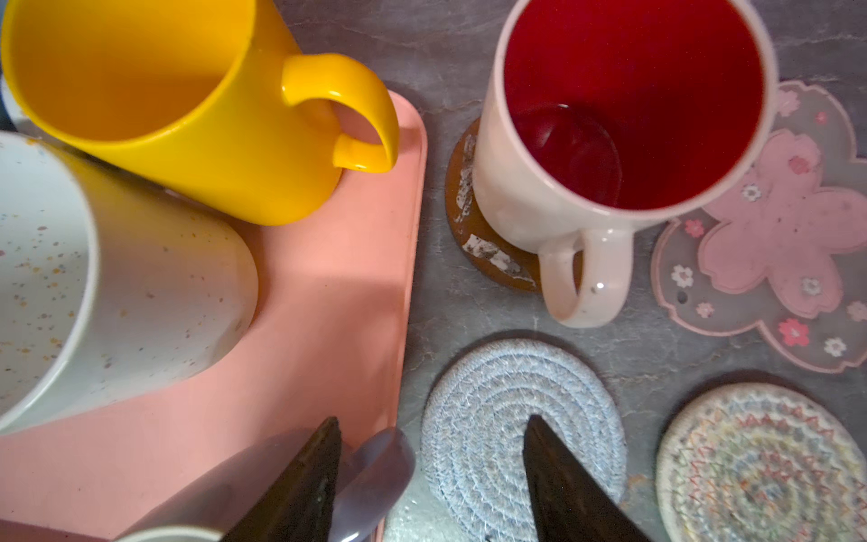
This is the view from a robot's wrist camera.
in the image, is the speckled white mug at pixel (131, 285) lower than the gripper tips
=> No.
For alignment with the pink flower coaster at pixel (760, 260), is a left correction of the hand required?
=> No.
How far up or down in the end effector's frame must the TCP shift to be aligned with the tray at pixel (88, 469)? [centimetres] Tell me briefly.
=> Move 8.8 cm down.
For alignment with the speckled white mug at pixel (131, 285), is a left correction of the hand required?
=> Yes.
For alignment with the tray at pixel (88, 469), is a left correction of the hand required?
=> Yes.
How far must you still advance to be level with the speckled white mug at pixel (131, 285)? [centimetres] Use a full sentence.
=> In the gripper's forward direction, the gap from the tips to the speckled white mug at pixel (131, 285) measures 2.3 cm.
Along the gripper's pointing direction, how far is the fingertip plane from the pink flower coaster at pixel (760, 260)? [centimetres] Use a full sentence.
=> The forward distance from the fingertips along the approach axis to the pink flower coaster at pixel (760, 260) is 9.1 cm.
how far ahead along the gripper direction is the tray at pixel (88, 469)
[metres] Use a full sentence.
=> In the gripper's forward direction, the gap from the tips to the tray at pixel (88, 469) measures 0.045 m.
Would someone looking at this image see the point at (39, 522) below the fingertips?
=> Yes.
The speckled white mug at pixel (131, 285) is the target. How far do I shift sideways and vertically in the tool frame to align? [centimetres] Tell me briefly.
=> Move 9.4 cm left and 3.8 cm up.
